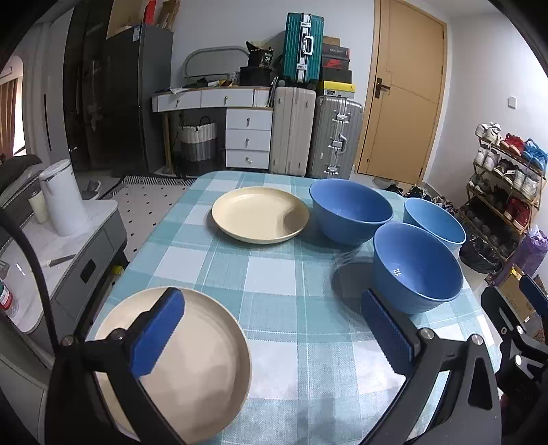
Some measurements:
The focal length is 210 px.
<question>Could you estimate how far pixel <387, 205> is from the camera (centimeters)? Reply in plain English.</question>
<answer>It's about 37.2 cm away.</answer>
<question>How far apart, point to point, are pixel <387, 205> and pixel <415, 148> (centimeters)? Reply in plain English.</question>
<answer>That's roughly 219.2 cm.</answer>
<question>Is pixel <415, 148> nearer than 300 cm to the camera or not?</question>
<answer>yes</answer>
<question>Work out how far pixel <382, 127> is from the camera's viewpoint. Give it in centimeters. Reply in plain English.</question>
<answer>Its depth is about 176.5 cm.</answer>
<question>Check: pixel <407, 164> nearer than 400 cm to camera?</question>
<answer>yes</answer>
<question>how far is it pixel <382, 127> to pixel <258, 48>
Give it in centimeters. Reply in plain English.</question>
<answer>Roughly 141.6 cm in a straight line.</answer>
